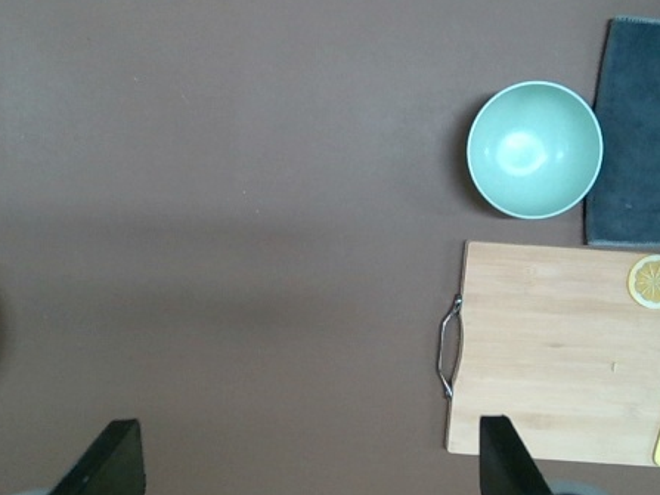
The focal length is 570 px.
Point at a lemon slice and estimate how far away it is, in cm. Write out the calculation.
Position in the image: (657, 281)
Edges: (655, 254), (655, 308)
Size in the image = 308 - 254 = 54 px
Physical size: about 5.8 cm
Distance from the camera = focal length * physical size / size in the image = 570 * 5.8 / 54 = 61.2 cm
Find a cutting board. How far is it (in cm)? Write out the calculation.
Position in the image: (561, 355)
Edges: (598, 461), (612, 250)
Size in the image = sqrt((612 - 598)^2 + (461 - 250)^2) = 211 px
Physical size: about 23.6 cm
Distance from the camera = focal length * physical size / size in the image = 570 * 23.6 / 211 = 63.8 cm
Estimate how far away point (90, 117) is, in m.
0.60
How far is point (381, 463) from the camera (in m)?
0.64
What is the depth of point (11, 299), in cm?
62.0
